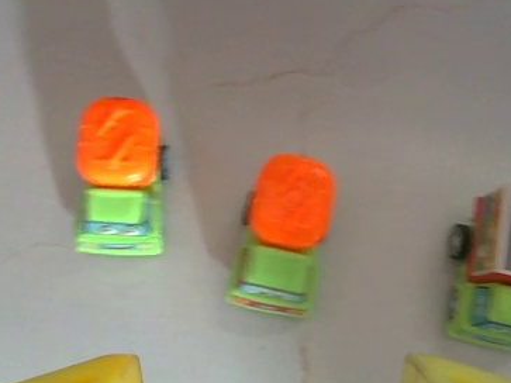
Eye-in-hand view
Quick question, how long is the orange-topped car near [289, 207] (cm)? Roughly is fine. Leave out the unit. 5
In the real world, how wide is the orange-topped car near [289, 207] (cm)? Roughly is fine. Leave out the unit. 2
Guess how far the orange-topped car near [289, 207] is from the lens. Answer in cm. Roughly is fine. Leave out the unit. 17
